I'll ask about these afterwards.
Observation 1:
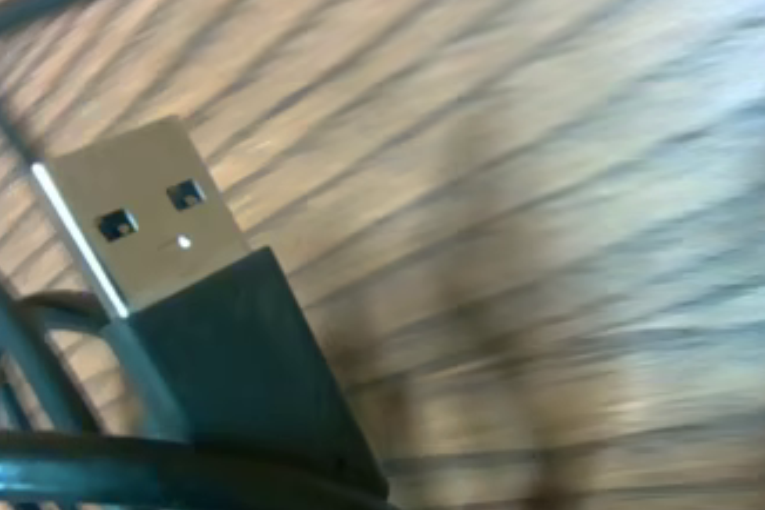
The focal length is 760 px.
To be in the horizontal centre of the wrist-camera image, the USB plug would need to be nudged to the right.
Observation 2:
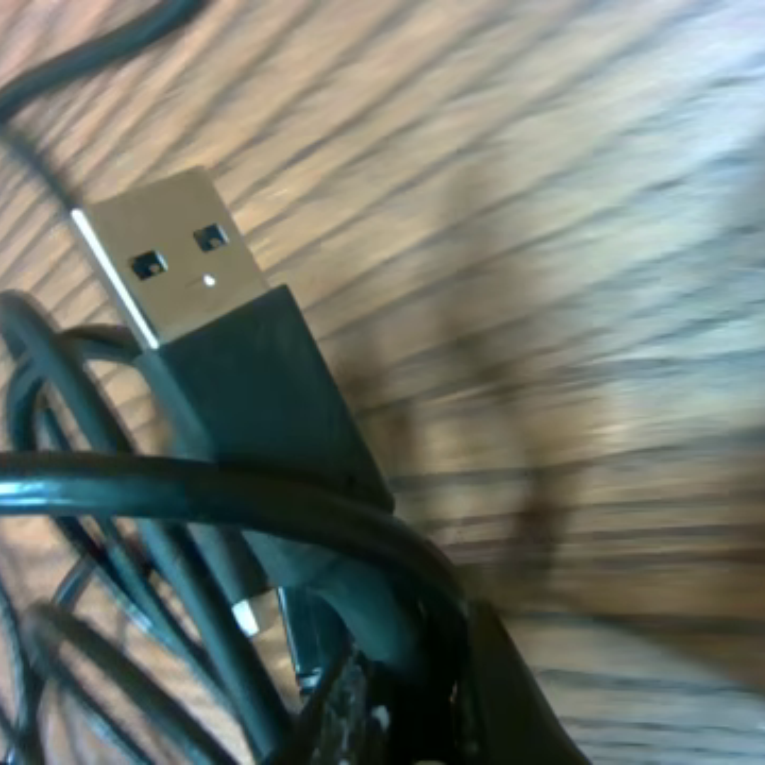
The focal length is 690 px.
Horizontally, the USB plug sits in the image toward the left.
